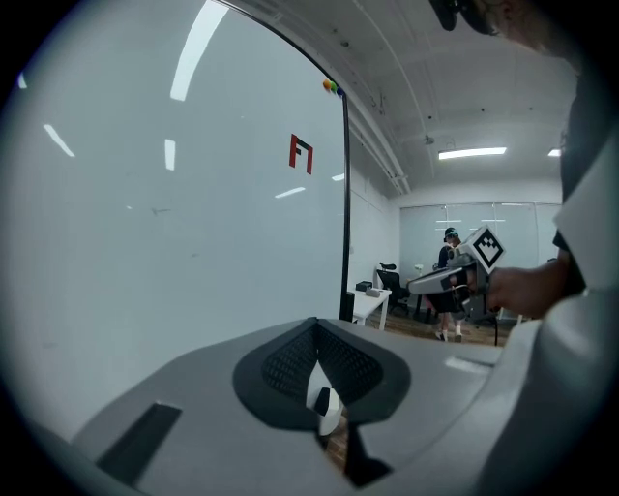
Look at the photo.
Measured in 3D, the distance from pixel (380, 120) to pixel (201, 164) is 9 ft.
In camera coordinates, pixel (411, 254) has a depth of 9 ft.
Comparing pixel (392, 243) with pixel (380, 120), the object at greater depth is pixel (392, 243).
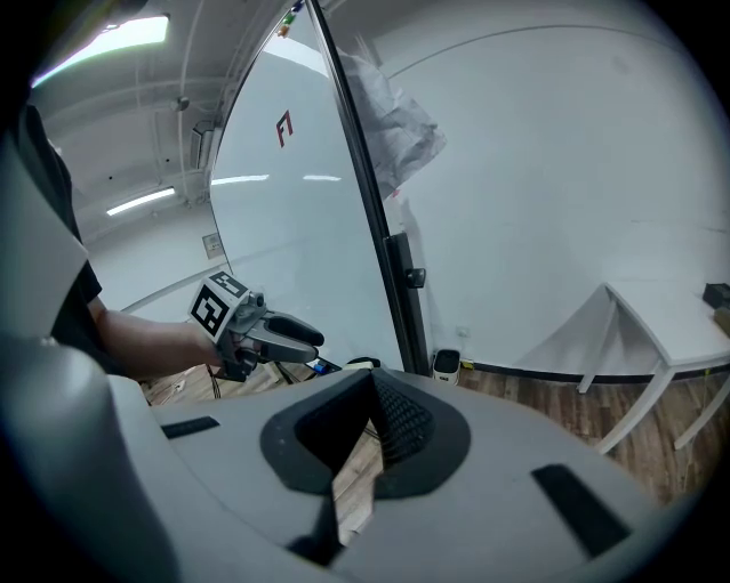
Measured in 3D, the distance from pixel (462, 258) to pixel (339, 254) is 3 ft.
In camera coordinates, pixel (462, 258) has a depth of 3 ft.
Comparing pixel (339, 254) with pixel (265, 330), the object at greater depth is pixel (339, 254).
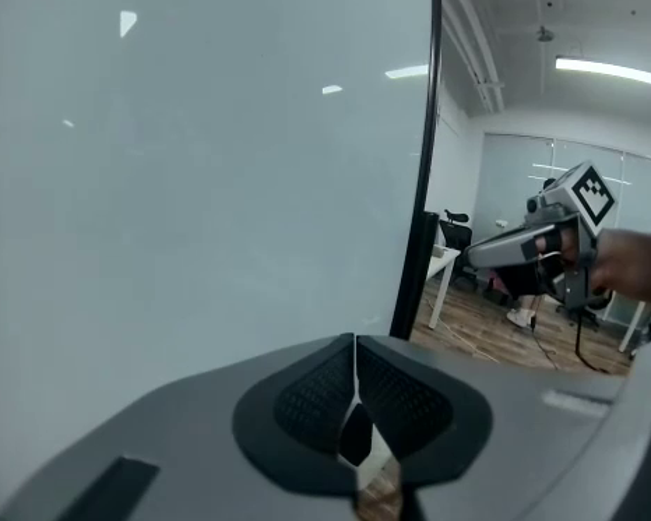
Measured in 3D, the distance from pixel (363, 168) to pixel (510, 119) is 12 ft.
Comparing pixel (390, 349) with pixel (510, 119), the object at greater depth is pixel (510, 119).
